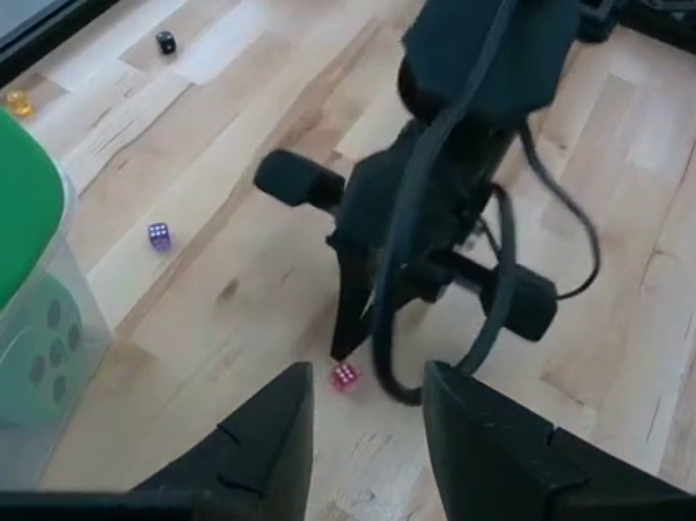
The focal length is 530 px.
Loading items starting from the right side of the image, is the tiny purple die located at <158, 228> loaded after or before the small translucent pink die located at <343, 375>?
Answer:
After.
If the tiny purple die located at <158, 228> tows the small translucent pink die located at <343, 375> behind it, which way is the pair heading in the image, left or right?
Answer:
Left.
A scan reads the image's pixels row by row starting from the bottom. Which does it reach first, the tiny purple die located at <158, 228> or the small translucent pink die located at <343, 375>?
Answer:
The small translucent pink die.
